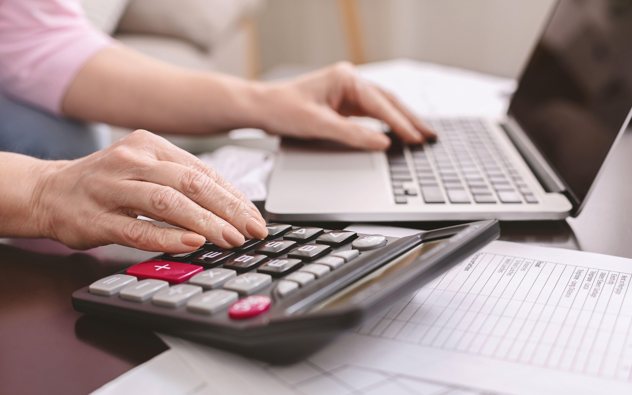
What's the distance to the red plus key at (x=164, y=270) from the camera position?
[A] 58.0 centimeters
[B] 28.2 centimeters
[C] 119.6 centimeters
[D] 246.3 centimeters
[B] 28.2 centimeters
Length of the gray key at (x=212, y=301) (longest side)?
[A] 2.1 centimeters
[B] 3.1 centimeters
[A] 2.1 centimeters
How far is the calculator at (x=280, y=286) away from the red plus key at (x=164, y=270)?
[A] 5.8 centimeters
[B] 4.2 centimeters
[A] 5.8 centimeters
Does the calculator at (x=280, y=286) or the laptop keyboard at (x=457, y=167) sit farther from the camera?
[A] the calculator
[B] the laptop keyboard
[B] the laptop keyboard
